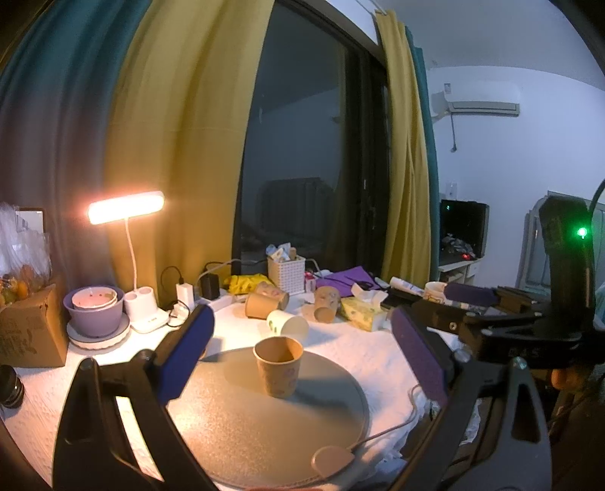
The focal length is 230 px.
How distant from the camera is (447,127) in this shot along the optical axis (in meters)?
1.661

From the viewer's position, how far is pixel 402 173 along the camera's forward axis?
1.186 metres

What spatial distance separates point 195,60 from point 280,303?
0.687 metres

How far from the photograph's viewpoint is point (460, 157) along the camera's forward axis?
164.1cm

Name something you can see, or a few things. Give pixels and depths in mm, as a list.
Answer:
- tissue pack [363, 308]: 552 mm
- white cloth [359, 351]: 457 mm
- lit lamp [126, 207]: 330 mm
- round grey mat [265, 434]: 236 mm

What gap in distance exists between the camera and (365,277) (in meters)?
0.795

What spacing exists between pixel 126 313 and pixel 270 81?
1081 mm

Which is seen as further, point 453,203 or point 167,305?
point 453,203

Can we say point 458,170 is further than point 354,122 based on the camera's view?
Yes

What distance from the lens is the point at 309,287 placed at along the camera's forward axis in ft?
2.544

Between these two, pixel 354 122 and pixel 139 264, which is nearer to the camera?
pixel 139 264

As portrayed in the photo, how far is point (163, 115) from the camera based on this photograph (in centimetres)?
39.3

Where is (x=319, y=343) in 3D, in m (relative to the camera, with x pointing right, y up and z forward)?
(0.041, -0.223, 0.485)

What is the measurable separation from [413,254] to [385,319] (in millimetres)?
860

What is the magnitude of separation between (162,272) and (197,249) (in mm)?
118

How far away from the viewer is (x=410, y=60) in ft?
3.534

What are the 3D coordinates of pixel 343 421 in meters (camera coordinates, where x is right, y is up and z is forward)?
(0.063, -0.265, 0.266)

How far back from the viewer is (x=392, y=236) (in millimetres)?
1269
